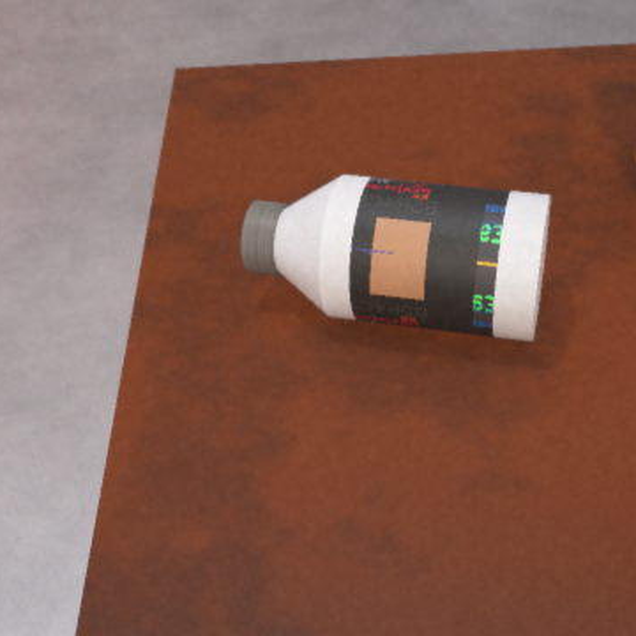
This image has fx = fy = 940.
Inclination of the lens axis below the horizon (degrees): 38°
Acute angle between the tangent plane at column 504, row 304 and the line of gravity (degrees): 4°
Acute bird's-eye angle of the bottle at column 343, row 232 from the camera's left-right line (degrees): 16°
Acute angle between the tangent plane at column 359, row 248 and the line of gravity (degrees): 35°
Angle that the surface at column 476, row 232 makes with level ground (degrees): 33°
